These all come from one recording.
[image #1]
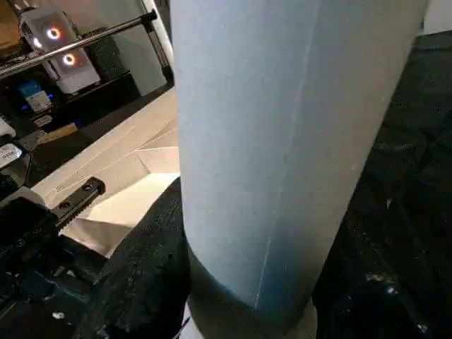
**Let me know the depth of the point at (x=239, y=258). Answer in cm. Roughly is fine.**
6 cm

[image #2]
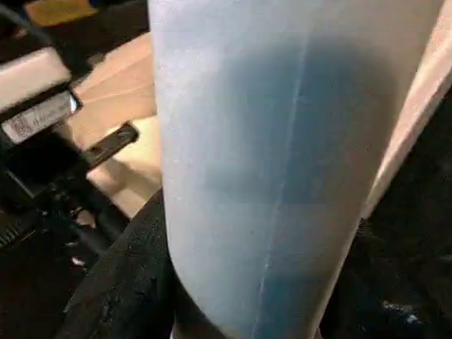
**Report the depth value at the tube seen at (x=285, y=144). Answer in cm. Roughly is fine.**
5 cm

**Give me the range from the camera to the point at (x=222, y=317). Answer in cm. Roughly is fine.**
7 cm

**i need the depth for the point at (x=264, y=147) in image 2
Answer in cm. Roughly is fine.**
5 cm

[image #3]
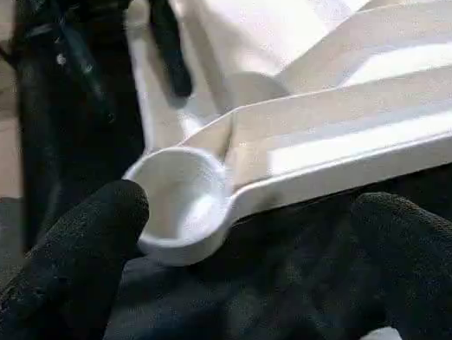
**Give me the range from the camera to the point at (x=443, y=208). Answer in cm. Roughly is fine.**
20 cm

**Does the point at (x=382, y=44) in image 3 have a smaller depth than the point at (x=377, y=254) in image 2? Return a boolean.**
false

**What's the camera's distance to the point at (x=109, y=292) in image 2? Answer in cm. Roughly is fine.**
6 cm

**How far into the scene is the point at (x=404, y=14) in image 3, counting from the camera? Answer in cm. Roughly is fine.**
28 cm

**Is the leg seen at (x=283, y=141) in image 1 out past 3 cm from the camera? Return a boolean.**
true

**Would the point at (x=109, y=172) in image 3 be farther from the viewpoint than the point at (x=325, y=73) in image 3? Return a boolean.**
false

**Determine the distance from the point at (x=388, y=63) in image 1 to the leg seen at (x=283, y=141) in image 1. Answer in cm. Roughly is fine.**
2 cm

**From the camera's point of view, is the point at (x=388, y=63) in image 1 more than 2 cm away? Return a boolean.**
true

